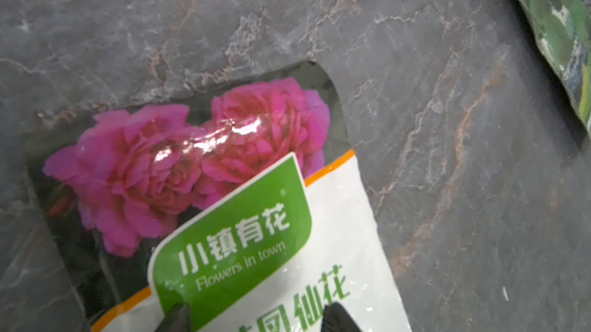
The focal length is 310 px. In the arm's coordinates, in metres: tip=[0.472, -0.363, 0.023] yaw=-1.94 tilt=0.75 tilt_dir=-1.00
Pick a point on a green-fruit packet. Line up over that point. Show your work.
Green-fruit packet: pixel (558, 22)
Where the gripper would land: (243, 304)
Offset right in the image ~ 0.273 m
Offset up in the image ~ 0.148 m
Image right, in the arm's axes = (cos(yaw), sin(yaw)) = (cos(-1.94), sin(-1.94)) = (-0.361, -0.933)
Image up, in the arm's axes = (-sin(yaw), cos(yaw)) = (0.933, -0.361)
Move = offset right * image right + offset up * image up = 0.273 * (-0.361, -0.933) + 0.148 * (0.933, -0.361) = (0.040, -0.308) m
Target = tip + move = (0.472, -0.363) + (0.040, -0.308) = (0.512, -0.671) m
Length of the move = sqrt(0.040**2 + (-0.308)**2) = 0.311 m
Lined up before moving (within 0.02 m)? 0.311 >= 0.02, so no
